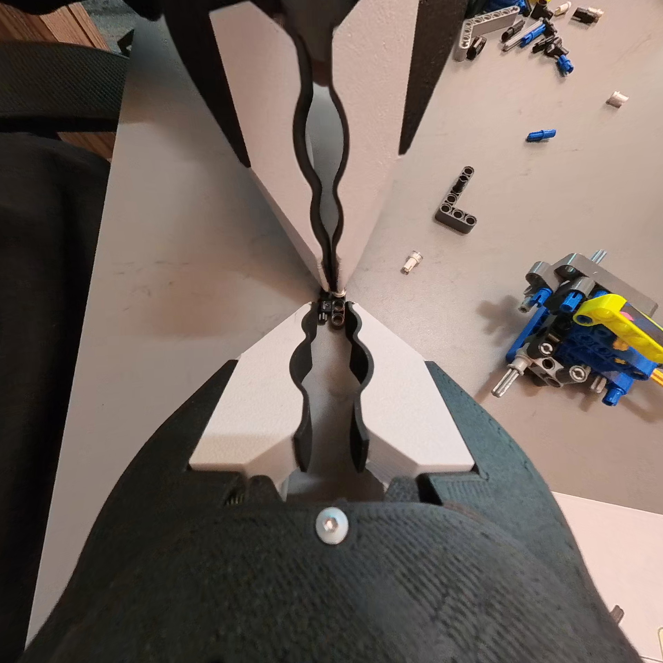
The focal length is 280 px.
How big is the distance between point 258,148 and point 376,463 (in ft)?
0.370

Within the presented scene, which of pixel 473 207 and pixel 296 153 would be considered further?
pixel 473 207

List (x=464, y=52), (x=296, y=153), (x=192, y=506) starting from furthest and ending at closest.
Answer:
(x=464, y=52) > (x=296, y=153) > (x=192, y=506)

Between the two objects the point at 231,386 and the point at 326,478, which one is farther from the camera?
the point at 326,478

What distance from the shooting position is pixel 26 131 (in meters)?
0.253

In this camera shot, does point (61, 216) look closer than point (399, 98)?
No

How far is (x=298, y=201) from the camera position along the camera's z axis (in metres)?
0.112

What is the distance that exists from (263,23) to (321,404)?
0.472 ft

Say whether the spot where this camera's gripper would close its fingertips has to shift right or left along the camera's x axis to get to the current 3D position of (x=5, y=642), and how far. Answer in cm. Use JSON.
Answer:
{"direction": "left", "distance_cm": 14.2}

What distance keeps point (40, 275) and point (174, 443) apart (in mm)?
155

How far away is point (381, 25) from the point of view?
8.3 cm

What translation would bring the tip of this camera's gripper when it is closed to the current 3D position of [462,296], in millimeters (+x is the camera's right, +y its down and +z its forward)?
(74, -5, 5)

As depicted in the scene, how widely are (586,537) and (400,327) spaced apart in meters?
0.124

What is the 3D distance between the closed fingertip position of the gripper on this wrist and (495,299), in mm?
92

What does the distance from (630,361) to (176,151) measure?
0.273 metres

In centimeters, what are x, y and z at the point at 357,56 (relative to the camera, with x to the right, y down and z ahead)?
(0.8, -8.6, 8.7)

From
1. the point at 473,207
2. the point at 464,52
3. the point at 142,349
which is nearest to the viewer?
the point at 142,349

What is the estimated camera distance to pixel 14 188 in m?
0.159

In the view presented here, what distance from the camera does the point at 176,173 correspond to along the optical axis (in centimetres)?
18.2

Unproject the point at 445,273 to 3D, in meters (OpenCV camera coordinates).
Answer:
(0.066, -0.034, 0.162)

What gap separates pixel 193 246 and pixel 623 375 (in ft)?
0.764

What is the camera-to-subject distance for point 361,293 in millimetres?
159

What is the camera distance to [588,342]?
122mm

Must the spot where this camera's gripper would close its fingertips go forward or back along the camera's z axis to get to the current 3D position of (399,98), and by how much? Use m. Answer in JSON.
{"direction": "back", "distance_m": 0.060}

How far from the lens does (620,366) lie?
0.396 feet

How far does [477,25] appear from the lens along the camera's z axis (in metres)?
0.206

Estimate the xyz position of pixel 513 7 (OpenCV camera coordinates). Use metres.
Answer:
(0.137, -0.243, 0.209)
